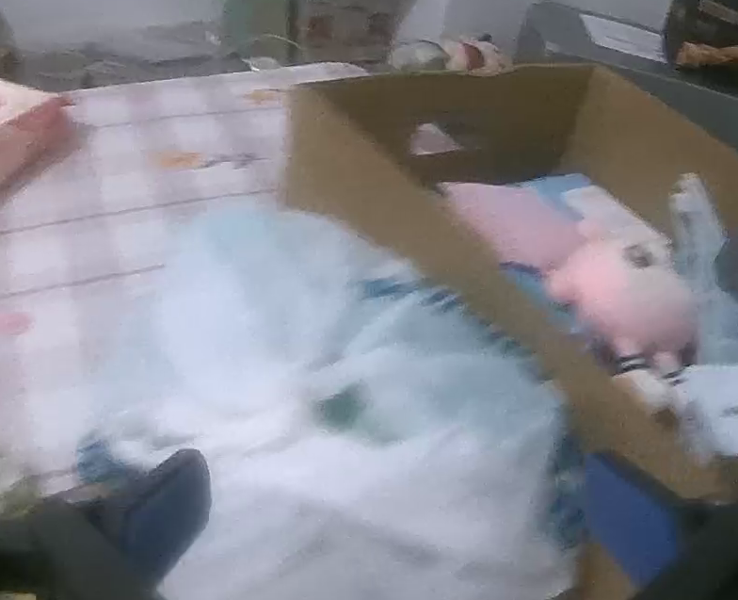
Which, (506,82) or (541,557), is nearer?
(541,557)

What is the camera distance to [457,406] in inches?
9.21

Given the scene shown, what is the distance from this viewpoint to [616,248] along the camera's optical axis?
40.1cm

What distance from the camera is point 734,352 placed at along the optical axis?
383mm

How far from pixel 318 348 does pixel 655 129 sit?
37.3 cm

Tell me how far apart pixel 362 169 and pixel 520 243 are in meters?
0.13

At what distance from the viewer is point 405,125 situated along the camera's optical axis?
48.9cm

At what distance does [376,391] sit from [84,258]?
0.29 metres

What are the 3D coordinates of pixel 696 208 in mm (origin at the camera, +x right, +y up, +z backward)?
(207, 58, -409)

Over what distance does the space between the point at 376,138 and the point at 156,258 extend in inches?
6.78

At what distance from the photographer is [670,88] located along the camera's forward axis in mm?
1114

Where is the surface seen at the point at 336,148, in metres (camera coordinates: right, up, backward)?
(-0.019, 0.087, -0.399)

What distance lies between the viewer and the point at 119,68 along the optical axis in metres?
1.69

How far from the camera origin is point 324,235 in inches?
12.88

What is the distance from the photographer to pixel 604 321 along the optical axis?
0.39m

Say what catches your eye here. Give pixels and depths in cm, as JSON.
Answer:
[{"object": "plastic bag", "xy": [353, 409], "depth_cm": 24.0}, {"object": "checked bed", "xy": [33, 258], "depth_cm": 44.1}]

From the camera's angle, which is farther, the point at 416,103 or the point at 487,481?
the point at 416,103

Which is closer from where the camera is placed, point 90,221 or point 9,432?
point 9,432
